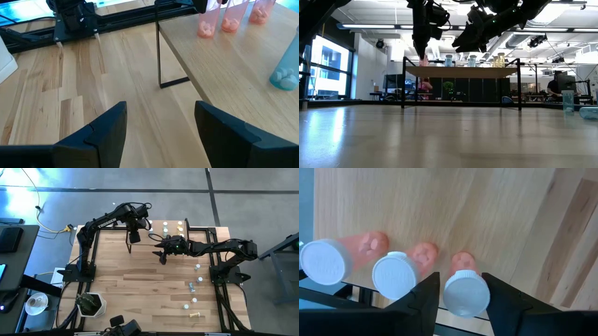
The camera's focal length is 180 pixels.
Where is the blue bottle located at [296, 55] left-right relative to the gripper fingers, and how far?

I'd say 11.1 cm right.

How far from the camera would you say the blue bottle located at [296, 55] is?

Looks like 14.3 cm.

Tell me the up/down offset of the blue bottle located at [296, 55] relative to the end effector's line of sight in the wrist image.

Go 2.2 cm up.

